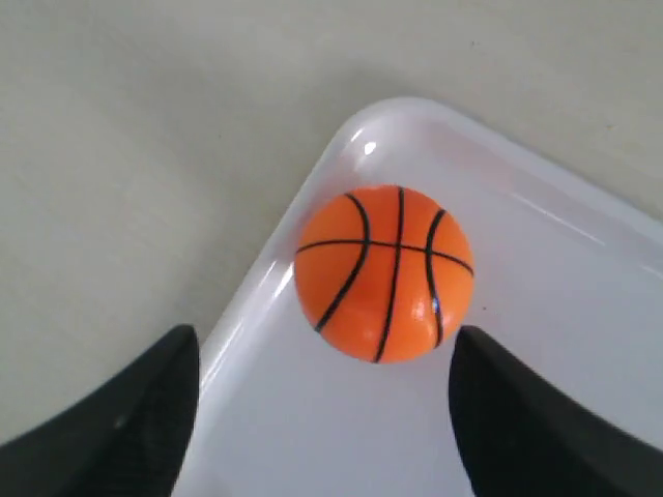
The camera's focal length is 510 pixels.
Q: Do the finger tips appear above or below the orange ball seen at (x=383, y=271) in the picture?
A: Below
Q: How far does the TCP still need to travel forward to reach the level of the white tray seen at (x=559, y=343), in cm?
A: 5.7 cm
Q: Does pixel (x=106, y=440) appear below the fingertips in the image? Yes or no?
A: Yes
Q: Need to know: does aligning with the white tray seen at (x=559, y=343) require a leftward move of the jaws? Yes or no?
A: No
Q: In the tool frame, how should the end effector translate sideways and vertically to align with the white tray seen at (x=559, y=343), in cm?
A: Right: 8.4 cm; down: 3.2 cm
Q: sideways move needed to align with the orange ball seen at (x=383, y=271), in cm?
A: Right: 1.6 cm
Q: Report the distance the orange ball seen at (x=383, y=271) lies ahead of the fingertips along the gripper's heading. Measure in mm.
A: 31 mm
